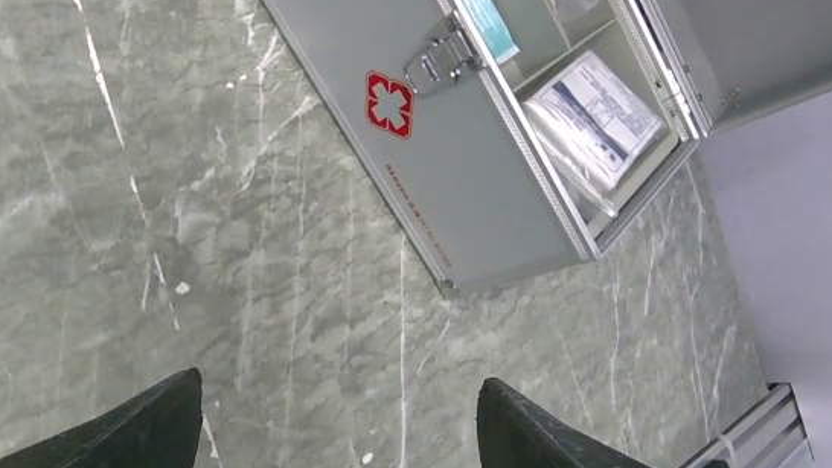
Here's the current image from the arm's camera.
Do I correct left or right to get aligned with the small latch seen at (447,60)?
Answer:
Easy: right.
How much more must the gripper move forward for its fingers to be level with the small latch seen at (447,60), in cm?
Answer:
The small latch seen at (447,60): 19.6 centimeters.
